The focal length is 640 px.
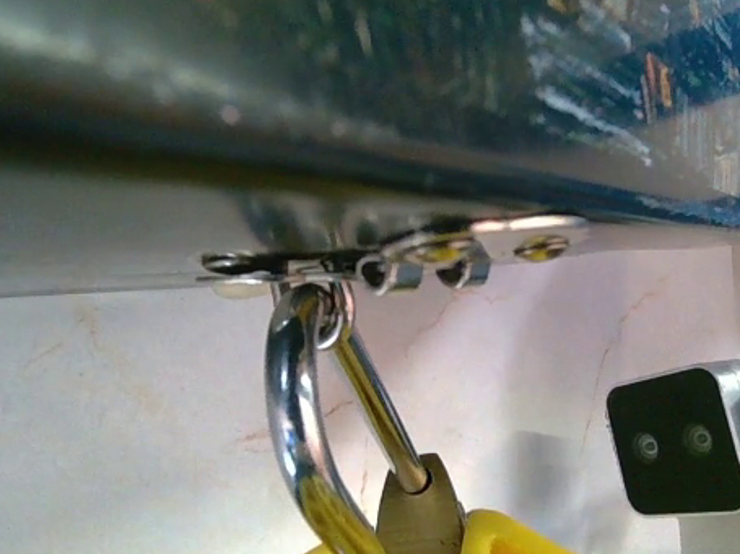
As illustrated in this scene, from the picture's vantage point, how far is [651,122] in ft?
0.227

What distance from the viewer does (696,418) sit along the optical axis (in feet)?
0.565

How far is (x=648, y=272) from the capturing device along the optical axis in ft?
1.097

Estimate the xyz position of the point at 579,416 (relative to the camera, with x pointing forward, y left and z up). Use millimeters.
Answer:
(249, -85, -56)

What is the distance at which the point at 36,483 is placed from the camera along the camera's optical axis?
0.317 ft

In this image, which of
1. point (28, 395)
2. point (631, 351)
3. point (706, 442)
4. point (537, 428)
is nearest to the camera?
point (28, 395)

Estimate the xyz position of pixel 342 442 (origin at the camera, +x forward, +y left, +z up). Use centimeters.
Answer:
(14.6, 0.6, -3.8)

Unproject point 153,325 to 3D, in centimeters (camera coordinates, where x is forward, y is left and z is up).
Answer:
(11.4, 3.7, -0.9)

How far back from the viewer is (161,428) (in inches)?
4.45

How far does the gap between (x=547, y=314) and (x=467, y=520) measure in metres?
0.160

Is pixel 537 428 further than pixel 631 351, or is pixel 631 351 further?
pixel 631 351

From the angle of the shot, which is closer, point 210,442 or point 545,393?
point 210,442

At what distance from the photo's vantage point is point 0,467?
94 mm

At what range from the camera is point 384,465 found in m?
0.156

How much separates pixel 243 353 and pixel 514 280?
0.117 m

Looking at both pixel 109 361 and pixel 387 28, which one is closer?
pixel 387 28

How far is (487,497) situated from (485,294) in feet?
0.206

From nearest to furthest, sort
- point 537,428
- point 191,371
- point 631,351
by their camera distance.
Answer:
point 191,371 < point 537,428 < point 631,351

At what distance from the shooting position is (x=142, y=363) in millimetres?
112

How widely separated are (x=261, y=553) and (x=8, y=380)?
2.29 inches

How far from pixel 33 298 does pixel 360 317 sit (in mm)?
74

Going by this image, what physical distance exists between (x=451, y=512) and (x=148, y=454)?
0.054m

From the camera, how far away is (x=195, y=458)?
0.384 ft
